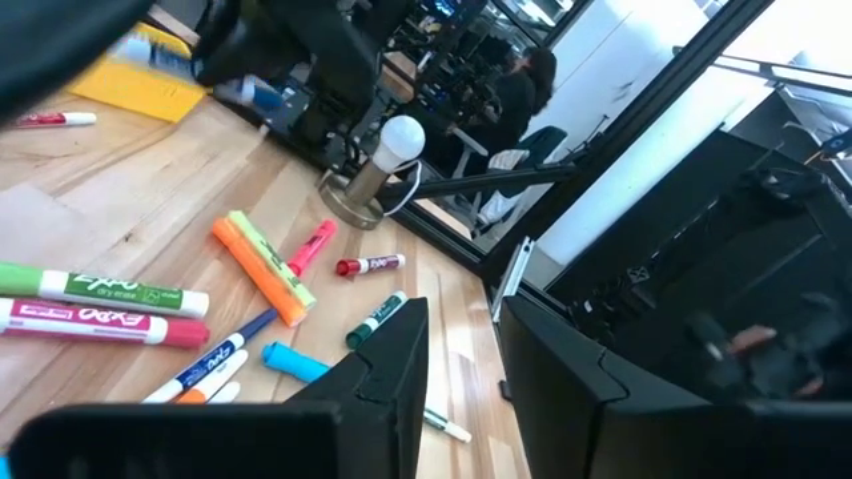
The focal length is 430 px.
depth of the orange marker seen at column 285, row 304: 36.5cm
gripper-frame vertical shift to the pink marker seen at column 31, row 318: down: 6.1cm
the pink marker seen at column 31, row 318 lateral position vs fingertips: left: 22.4cm
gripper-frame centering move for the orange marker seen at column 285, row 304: left: 13.3cm and down: 11.8cm
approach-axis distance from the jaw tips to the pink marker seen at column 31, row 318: 10.4cm
